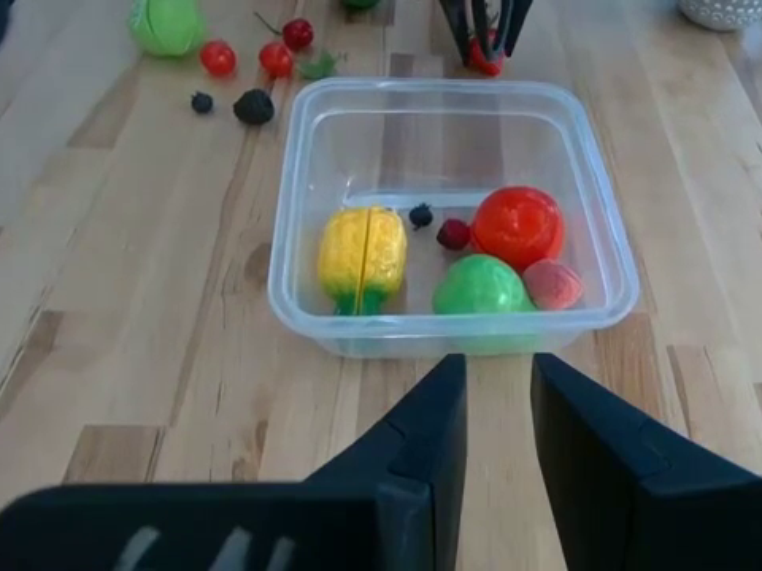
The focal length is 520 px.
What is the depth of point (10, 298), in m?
0.267
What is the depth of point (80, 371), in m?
0.251
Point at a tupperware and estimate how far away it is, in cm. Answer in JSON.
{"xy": [400, 143], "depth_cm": 32.6}
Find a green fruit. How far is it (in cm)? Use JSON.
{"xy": [170, 24], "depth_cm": 36.2}
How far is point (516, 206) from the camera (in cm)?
28.4
